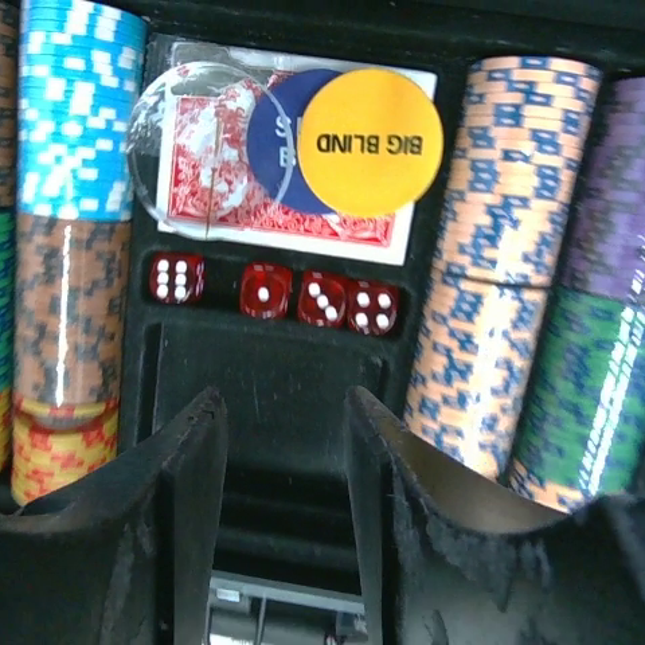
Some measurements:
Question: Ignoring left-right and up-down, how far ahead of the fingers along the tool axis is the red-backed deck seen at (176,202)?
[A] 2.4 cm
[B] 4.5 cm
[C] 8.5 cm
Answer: C

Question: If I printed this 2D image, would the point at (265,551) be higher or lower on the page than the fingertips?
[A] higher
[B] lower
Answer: B

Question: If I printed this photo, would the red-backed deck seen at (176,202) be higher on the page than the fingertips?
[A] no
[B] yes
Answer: B

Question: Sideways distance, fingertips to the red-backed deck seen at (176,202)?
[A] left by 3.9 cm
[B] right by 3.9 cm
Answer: A

